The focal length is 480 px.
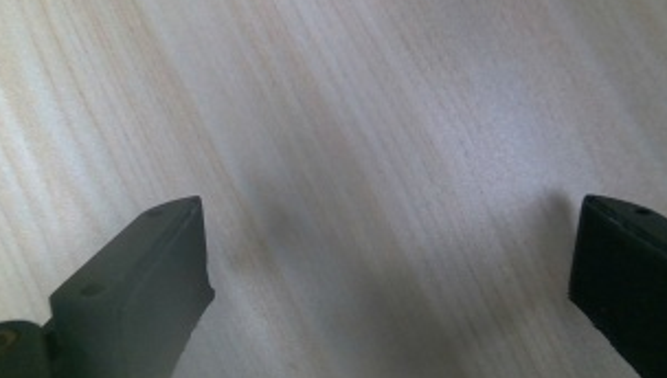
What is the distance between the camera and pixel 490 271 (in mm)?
106

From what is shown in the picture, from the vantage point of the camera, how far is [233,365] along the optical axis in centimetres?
11.3

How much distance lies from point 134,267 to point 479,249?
0.072 m

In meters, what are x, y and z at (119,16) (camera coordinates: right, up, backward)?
(-0.050, 0.040, -0.113)

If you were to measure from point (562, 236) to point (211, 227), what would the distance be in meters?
0.080

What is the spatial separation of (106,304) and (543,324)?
0.090 m

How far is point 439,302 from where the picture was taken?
108 mm

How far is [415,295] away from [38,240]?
9.2 cm

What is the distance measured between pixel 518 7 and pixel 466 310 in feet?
0.224

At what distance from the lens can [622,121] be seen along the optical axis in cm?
10.2

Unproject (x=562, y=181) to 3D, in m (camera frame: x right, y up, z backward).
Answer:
(0.051, 0.002, -0.104)

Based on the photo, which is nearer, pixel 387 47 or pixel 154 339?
pixel 154 339

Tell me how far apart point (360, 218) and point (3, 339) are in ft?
0.226

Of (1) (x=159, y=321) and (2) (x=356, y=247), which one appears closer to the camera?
(1) (x=159, y=321)

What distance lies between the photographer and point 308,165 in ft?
0.360

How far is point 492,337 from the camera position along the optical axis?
0.107 m

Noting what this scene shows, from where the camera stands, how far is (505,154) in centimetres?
10.5

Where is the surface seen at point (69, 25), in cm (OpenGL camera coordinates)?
(-6.3, 3.9, -11.4)

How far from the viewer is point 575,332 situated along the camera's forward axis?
0.344ft

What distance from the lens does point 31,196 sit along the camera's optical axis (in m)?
0.117

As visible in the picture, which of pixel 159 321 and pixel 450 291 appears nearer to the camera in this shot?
pixel 159 321
